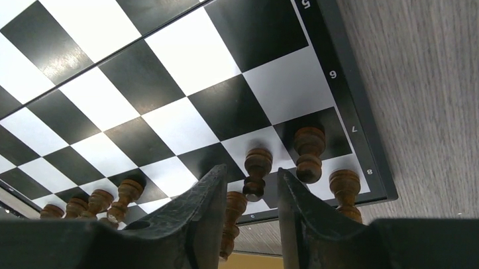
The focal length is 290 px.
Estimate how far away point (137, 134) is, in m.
0.163
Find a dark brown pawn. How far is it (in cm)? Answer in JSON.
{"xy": [309, 135], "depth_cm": 13.9}
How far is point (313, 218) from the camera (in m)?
0.080
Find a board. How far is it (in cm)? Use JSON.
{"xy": [146, 75], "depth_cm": 13.6}
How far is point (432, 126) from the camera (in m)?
0.150
